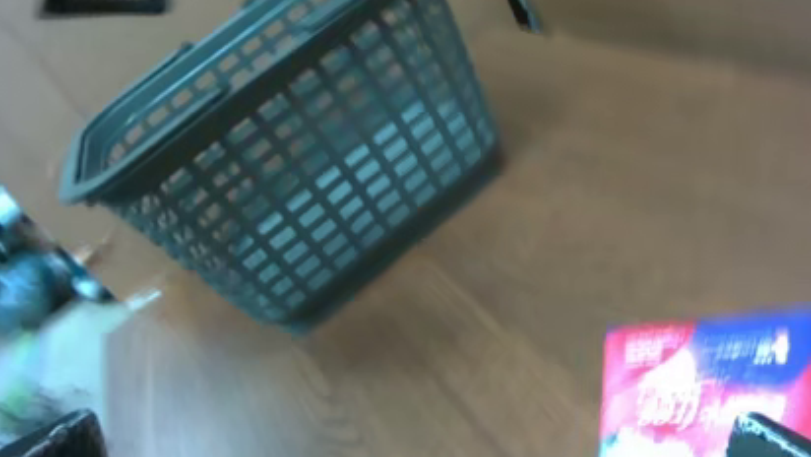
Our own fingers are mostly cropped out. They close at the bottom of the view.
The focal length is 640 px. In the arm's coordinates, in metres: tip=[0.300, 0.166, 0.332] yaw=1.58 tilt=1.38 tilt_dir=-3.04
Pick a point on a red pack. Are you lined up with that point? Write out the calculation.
Red pack: pixel (699, 371)
Going straight down, the gripper lands: below the image
Offset right in the image ≈ 0.066 m
Offset up in the image ≈ 0.202 m
Image right, in the arm's axes = (cos(yaw), sin(yaw)) = (cos(1.58), sin(1.58)) = (-0.009, 1.000)
Image up, in the arm's axes = (-sin(yaw), cos(yaw)) = (-1.000, -0.009)
Move = offset right · image right + offset up · image up = 0.066 · (-0.009, 1.000) + 0.202 · (-1.000, -0.009) = (-0.203, 0.064) m
Target = tip + move = (0.300, 0.166) + (-0.203, 0.064) = (0.097, 0.230) m
Distance to move = √((-0.203)² + 0.064²) = 0.213 m
Lined up (within 0.02 m)? 0.213 ≥ 0.02, so no
